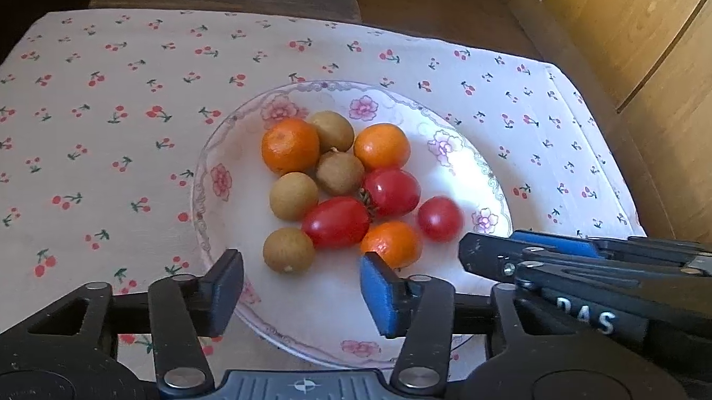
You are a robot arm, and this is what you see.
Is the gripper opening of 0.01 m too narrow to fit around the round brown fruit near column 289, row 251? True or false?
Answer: True
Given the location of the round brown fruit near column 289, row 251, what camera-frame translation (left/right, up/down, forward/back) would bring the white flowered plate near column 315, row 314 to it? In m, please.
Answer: Left 0.01 m; up 0.03 m; forward 0.00 m
